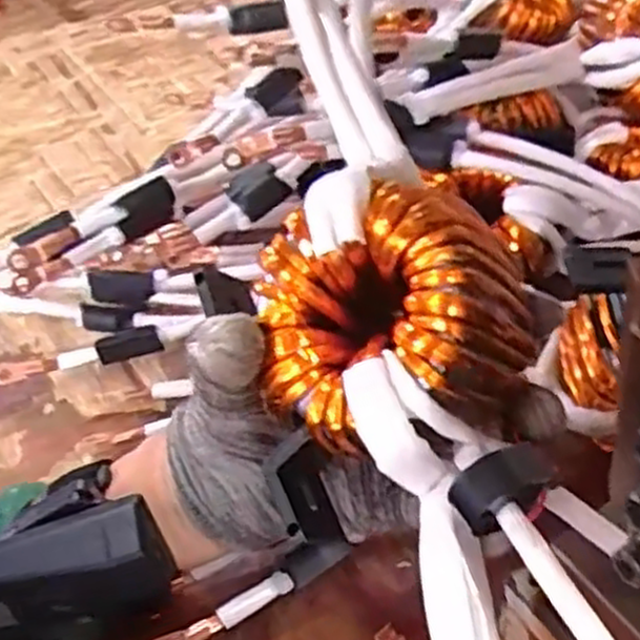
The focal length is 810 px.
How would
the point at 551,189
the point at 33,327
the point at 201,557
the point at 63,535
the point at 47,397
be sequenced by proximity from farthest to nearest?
the point at 33,327 → the point at 47,397 → the point at 551,189 → the point at 201,557 → the point at 63,535

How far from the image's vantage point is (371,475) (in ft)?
0.946

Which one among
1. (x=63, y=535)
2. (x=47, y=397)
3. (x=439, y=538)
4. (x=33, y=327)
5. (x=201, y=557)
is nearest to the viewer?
(x=439, y=538)

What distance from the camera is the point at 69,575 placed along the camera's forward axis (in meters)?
0.273

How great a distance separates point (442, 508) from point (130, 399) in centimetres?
26.1

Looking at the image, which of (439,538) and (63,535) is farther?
(63,535)

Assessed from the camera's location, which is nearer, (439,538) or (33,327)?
(439,538)

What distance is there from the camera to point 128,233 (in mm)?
469

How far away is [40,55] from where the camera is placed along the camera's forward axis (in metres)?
0.842

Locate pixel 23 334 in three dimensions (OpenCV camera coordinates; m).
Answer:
(-0.171, 0.014, 0.523)

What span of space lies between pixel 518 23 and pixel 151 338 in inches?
11.31

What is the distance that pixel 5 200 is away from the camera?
0.641 m

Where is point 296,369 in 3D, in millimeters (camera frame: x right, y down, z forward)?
(-6, 16, 243)

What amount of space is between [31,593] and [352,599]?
13.0 cm

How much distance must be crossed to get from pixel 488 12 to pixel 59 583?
40.6cm

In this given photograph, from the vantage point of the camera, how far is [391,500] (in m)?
0.288

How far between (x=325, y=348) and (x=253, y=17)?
292mm

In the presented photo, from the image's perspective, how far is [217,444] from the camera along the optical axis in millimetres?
295

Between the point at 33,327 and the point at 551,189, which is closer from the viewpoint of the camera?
the point at 551,189

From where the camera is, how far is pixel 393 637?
0.315 metres

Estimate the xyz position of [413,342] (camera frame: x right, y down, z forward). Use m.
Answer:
(0.026, 0.007, 0.223)

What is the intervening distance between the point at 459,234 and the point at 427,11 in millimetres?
346

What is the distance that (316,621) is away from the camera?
33.6 cm
